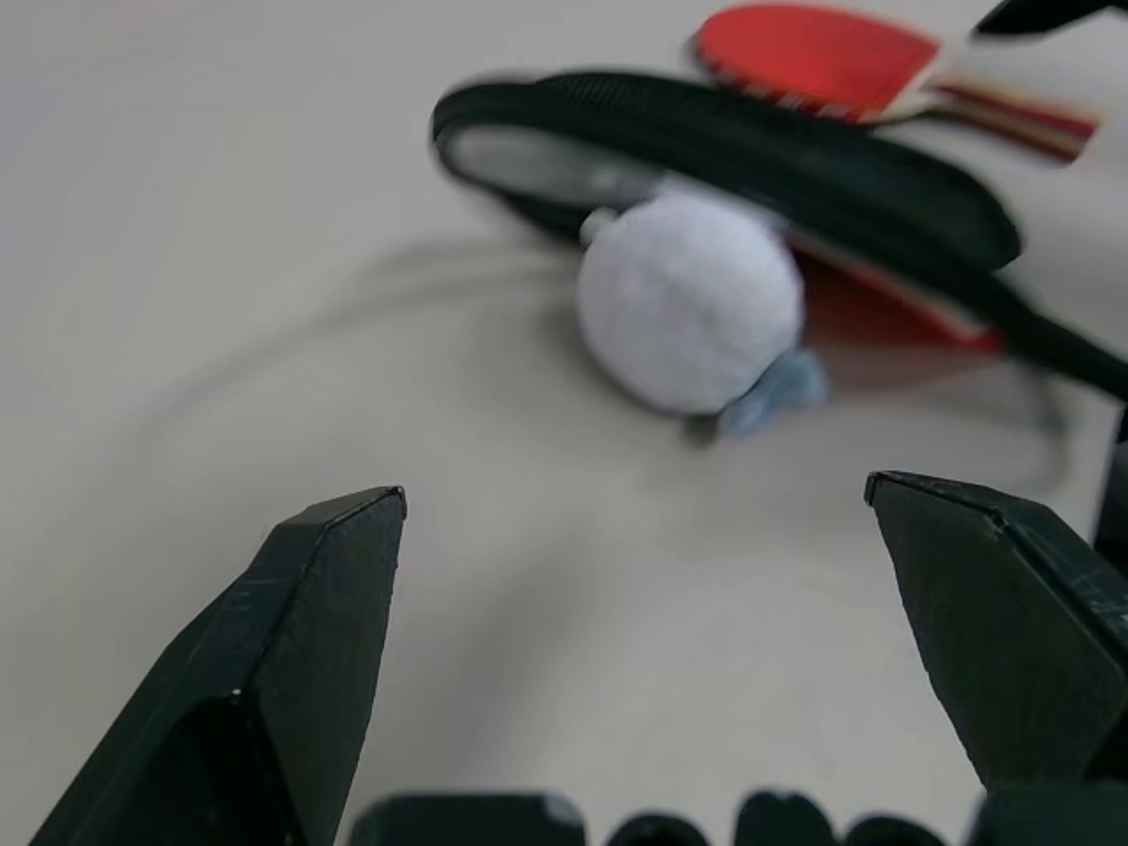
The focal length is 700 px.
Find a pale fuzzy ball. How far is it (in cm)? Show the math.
Position in the image: (691, 286)
Opposite edges: (614, 221), (761, 373)
Size in the image = sqrt((761 - 614)**2 + (373 - 221)**2) = 211 px
Actual size ~ 6.2 cm
Depth = focal length * actual size / size in the image = 700 * 6.2 / 211 = 20.6 cm
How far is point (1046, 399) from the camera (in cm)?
23.9
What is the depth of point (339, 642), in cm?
7.5
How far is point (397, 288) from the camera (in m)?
0.26
